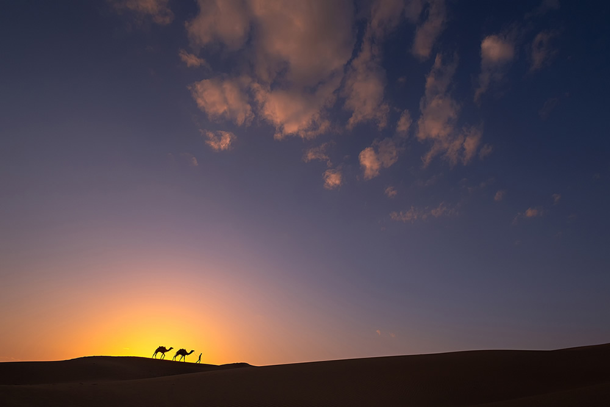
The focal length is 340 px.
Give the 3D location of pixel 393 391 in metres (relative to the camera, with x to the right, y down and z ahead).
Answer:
(4.17, 8.89, 15.92)

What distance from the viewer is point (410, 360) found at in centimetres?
2227

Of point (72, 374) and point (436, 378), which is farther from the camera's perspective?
point (72, 374)

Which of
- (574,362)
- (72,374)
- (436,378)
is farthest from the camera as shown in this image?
(72,374)

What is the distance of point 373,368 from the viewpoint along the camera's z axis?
808 inches

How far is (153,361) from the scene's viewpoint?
4047 centimetres

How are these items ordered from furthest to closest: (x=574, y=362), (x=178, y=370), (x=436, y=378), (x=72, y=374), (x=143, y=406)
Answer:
(x=178, y=370)
(x=72, y=374)
(x=574, y=362)
(x=436, y=378)
(x=143, y=406)

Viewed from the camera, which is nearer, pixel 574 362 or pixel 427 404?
pixel 427 404

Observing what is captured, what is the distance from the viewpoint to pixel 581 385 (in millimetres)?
15766

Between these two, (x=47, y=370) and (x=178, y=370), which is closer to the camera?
(x=47, y=370)

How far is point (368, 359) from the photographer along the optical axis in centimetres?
2434

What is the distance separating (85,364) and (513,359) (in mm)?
34894

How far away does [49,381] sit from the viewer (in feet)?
85.5

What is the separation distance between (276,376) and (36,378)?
21314 mm

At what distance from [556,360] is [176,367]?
36628mm

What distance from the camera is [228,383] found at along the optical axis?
1670cm

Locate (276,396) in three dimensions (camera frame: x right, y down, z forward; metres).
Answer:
(-1.26, 8.40, 14.61)

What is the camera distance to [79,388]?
546 inches

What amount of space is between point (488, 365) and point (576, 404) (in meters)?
11.3

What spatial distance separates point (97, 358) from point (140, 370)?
26.5ft

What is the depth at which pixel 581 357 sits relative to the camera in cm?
2225

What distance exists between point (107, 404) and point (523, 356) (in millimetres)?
24283

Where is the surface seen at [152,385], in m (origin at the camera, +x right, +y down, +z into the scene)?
(-7.12, 8.49, 15.66)
